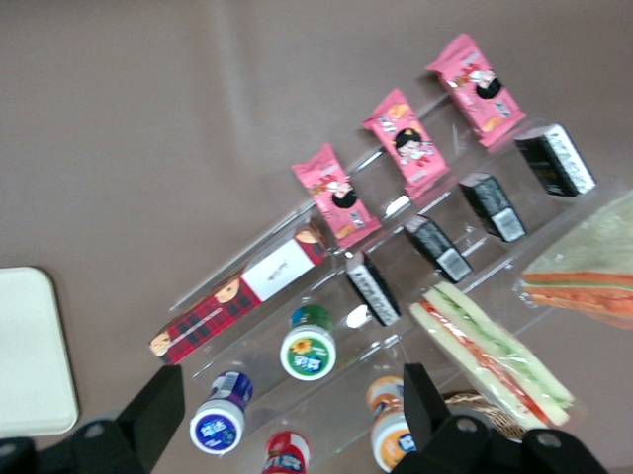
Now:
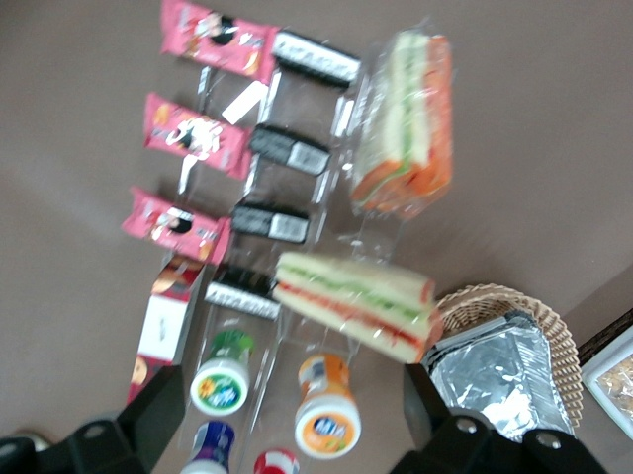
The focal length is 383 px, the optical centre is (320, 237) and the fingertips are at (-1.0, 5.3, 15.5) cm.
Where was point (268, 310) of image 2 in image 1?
[388, 316]
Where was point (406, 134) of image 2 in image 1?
out of view
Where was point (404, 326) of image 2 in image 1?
[541, 403]
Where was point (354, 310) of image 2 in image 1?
[495, 364]
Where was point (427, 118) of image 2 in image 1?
out of view
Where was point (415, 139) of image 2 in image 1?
out of view
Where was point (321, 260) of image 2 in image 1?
[480, 307]
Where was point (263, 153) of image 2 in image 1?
[478, 198]
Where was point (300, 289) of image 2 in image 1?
[446, 319]
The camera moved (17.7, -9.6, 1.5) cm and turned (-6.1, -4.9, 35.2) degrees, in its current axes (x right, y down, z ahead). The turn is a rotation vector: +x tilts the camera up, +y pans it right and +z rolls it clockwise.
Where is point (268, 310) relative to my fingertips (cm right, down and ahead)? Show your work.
Match in image 1: (388, 316)
Lens distortion: small
With the camera's turn undone = (388, 316) rotated by (6.1, 4.9, -35.2) degrees = (441, 214)
Parallax in x = 441 - 268 = 173 px
Pixels from centre = 441 - 320 = 121 px
Depth = (focal length · move right - pixels from centre · move ahead) / parallax = (383 · 17.7 - 121 · 1.5) / 173 = (6779.1 - 181.5) / 173 = 6597.6 / 173 = 38.1 cm
Right of the camera = (x - centre x) · depth / focal length = (268 - 320) · 38.1 / 383 = -5.2 cm
Down from the camera = (y - centre y) · depth / focal length = (310 - 237) · 38.1 / 383 = 7.3 cm
From the fingertips = (right, down, depth) - fingertips = (-5.2, 7.3, 38.1) - (-1.0, 5.3, 15.5) = (-4.2, 2.0, 22.6) cm
Between the fingers? no
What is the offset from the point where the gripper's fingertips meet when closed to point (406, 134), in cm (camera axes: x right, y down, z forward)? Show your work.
Match in image 1: out of view, so can't triangulate
Depth ≈ 24.4 cm
Right of the camera = (x - centre x) · depth / focal length = (406 - 320) · 24.4 / 383 = 5.5 cm
Down from the camera = (y - centre y) · depth / focal length = (134 - 237) · 24.4 / 383 = -6.6 cm
From the fingertips = (right, down, depth) - fingertips = (5.5, -6.6, 24.4) - (-1.0, 5.3, 15.5) = (6.5, -11.9, 8.9) cm
Between the fingers? no
